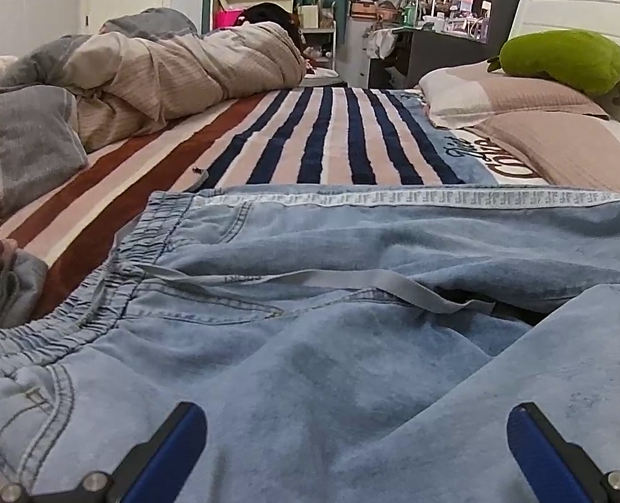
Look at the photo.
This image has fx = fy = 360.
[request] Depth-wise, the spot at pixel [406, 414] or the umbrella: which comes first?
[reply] umbrella not found
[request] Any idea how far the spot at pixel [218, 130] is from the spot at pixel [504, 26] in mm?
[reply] 1352
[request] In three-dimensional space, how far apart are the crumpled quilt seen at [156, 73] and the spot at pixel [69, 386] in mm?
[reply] 741
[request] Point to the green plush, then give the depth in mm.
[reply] [563, 62], 635 millimetres
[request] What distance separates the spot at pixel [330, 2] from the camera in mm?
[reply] 2305
